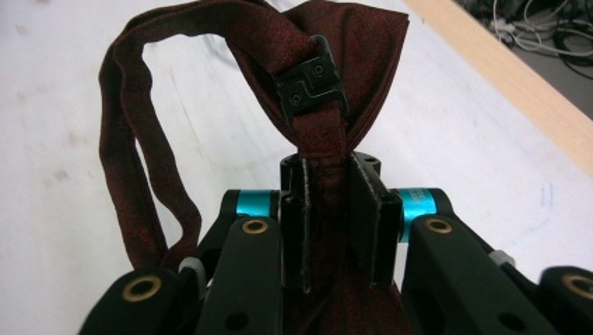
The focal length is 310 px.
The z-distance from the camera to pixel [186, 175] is 22.1 cm.
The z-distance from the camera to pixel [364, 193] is 8.3 cm.
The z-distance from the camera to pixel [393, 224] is 7.5 cm.
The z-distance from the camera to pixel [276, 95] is 10.2 cm.
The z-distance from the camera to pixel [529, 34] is 119.7 cm.
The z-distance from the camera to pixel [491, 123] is 24.0 cm.
